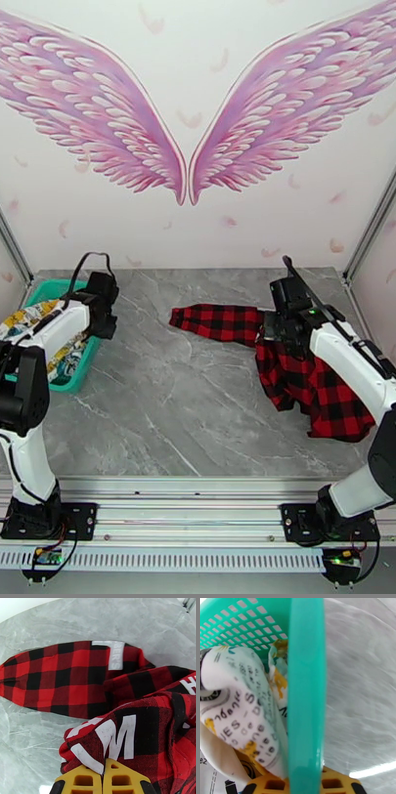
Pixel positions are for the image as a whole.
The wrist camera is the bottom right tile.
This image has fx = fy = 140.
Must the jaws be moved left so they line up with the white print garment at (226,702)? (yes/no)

yes

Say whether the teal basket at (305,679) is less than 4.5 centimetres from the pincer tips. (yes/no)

no

